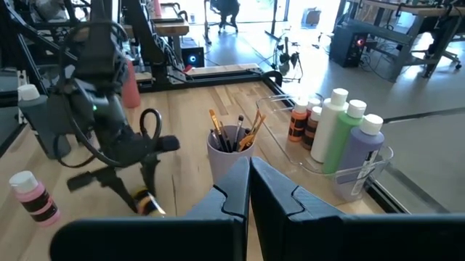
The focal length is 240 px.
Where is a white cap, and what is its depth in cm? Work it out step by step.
Location: (23, 181)
Edges: (17, 173), (29, 191)
Span in the image = sqrt((29 - 17)**2 + (191 - 173)**2) = 22 px
Actual span ~ 3.2 cm
Depth = focal length * actual span / span in the image = 240 * 3.2 / 22 = 34.9 cm
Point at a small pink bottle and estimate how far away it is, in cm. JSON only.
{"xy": [31, 194], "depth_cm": 35.0}
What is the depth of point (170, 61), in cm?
76.7
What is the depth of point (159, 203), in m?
0.42
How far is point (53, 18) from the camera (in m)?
1.57
